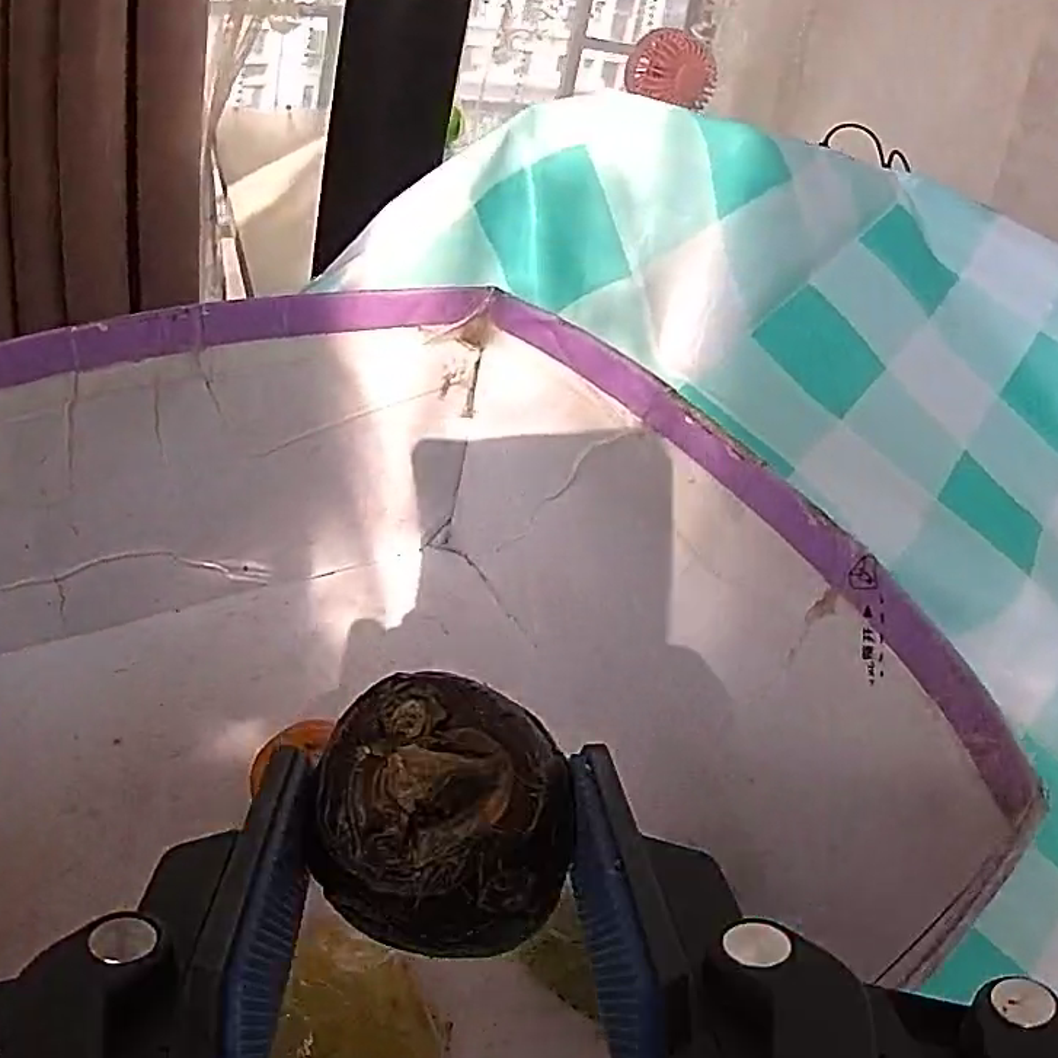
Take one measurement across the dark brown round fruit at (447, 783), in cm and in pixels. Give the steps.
Physical size ≈ 3.7 cm
Opposite edges: (427, 956), (460, 677)
Size in pixels = √((460 − 427)² + (956 − 677)²) = 281 px
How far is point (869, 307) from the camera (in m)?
0.41
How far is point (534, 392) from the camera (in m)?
0.30
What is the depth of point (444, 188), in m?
0.31
